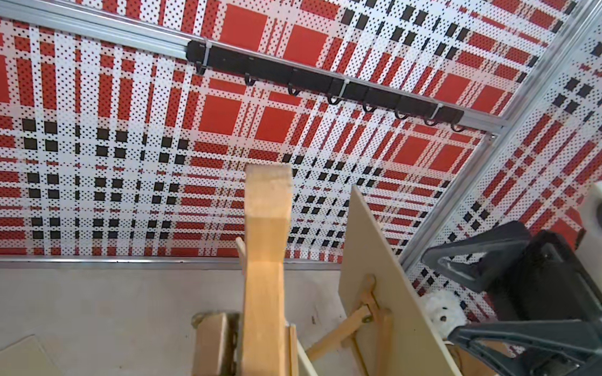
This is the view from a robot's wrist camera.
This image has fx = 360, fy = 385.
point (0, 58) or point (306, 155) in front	Point (0, 58).
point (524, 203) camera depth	91 centimetres.
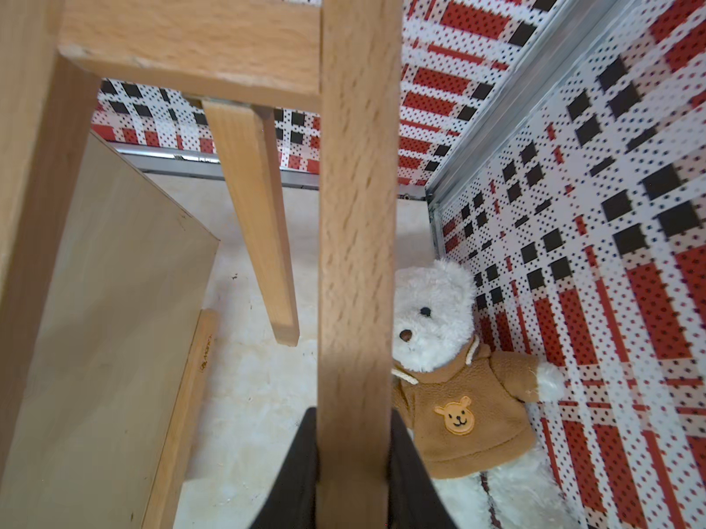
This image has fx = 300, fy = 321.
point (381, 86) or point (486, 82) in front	Point (381, 86).
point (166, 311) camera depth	28 centimetres.
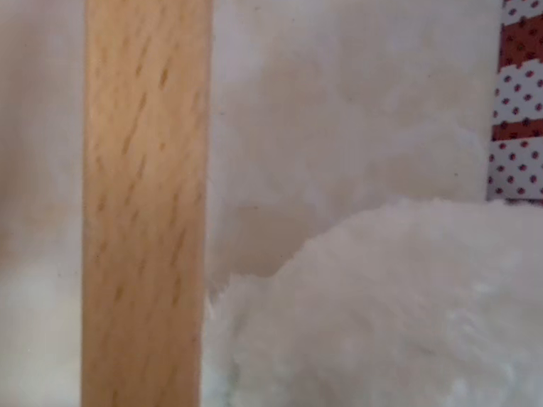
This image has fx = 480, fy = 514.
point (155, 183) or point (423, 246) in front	Point (155, 183).
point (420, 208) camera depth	12 centimetres.
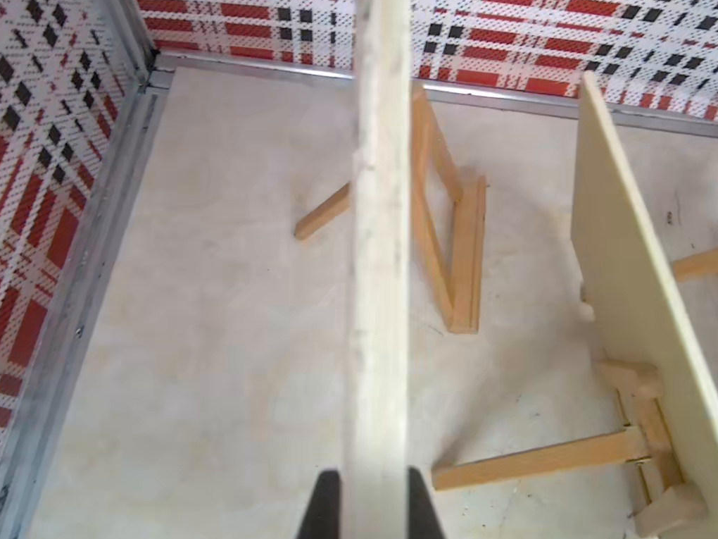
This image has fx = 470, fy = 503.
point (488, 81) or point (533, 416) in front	Point (533, 416).
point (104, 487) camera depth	50 centimetres.
